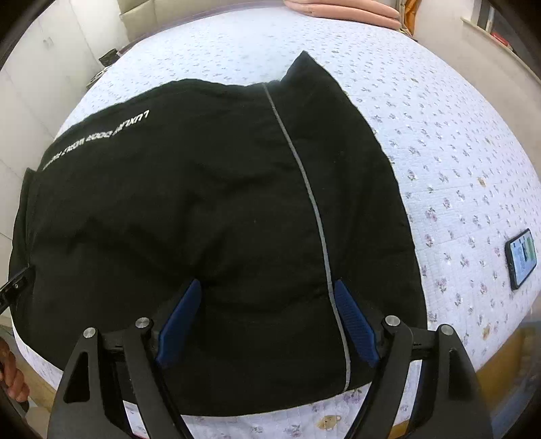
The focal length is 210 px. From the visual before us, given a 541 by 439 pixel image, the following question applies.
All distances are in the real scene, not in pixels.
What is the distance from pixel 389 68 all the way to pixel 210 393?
1.884 ft

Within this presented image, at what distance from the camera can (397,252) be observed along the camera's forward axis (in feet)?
0.38

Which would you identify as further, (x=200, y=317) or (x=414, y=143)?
(x=414, y=143)

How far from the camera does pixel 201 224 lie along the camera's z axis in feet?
0.44

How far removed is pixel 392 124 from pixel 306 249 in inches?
8.39

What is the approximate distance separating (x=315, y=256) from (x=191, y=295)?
7.7cm

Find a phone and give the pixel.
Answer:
(521, 258)

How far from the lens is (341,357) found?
0.340 ft

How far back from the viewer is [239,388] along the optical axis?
0.10 meters

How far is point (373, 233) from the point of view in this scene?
0.12 meters

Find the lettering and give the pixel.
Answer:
(98, 136)

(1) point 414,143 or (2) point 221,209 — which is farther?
(1) point 414,143

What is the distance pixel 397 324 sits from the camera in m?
0.07

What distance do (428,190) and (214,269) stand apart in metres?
0.21

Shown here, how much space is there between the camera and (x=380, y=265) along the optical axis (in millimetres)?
117

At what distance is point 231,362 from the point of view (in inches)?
4.19

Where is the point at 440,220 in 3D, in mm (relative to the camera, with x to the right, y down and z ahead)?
(167, -4, 151)

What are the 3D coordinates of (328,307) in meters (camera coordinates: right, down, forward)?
(0.037, 0.052, 0.118)

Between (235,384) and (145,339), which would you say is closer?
(145,339)
